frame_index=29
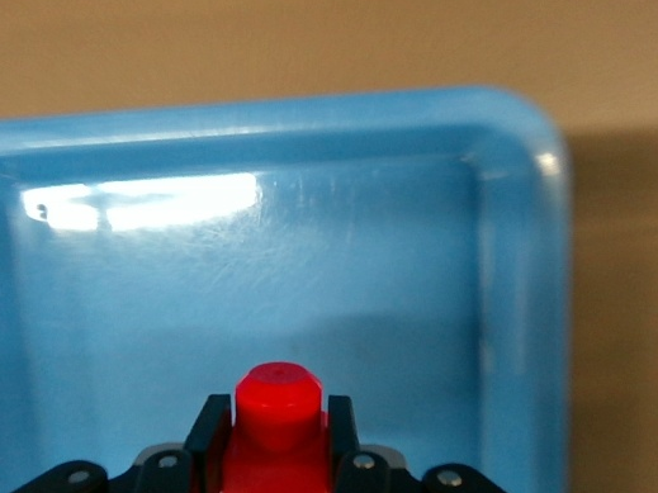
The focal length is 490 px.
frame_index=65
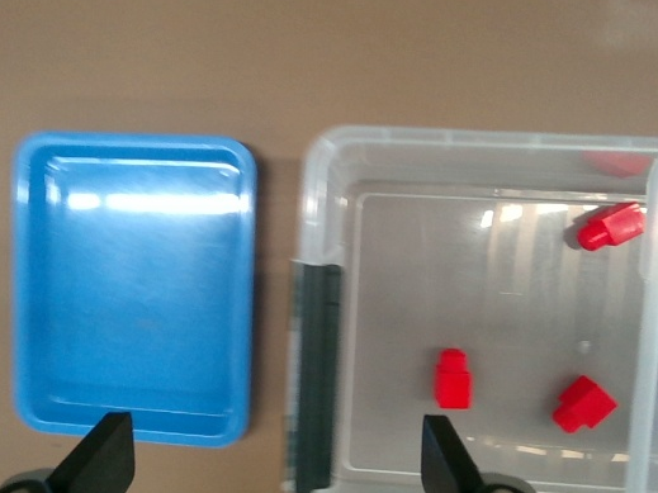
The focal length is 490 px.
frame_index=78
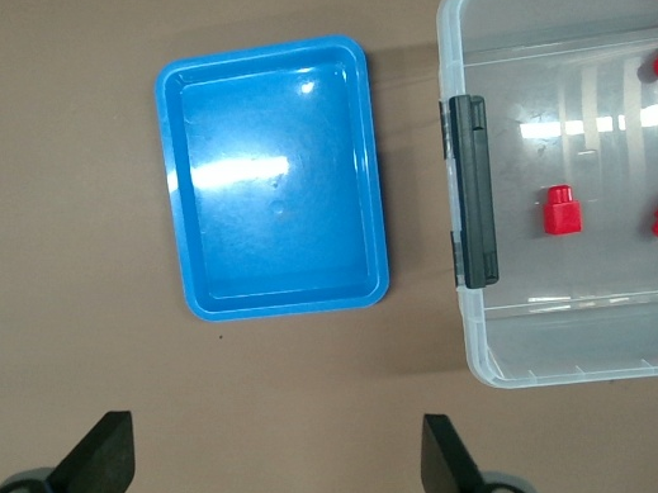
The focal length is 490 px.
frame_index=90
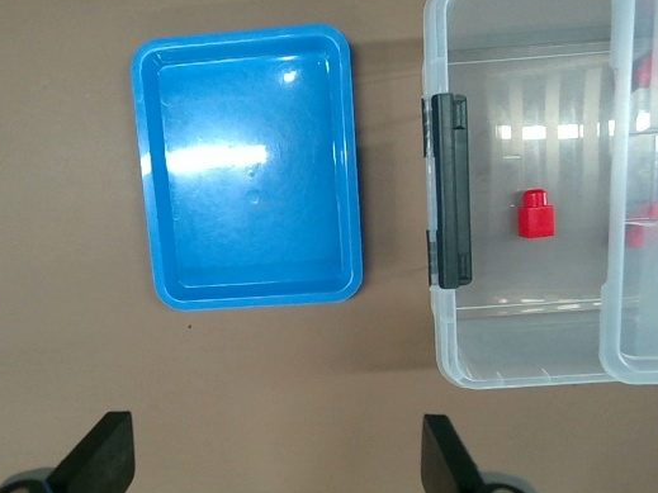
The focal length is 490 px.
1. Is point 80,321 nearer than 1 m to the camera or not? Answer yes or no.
yes
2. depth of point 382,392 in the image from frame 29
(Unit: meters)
It's roughly 0.234 m from the lens.
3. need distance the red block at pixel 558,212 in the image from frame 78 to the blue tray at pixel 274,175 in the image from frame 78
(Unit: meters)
My estimate is 0.349 m.
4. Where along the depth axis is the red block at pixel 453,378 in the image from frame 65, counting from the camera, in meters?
0.499 m.
